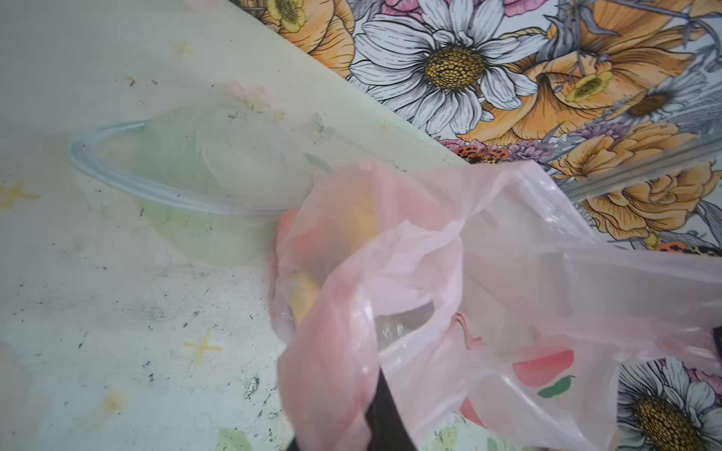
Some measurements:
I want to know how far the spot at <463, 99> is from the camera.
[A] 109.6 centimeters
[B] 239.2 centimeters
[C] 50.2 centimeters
C
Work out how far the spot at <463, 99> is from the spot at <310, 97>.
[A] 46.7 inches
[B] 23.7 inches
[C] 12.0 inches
C
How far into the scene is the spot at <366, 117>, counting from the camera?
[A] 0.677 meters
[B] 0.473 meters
B
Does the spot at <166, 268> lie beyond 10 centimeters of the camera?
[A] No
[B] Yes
B
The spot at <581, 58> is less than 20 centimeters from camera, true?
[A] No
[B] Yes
A
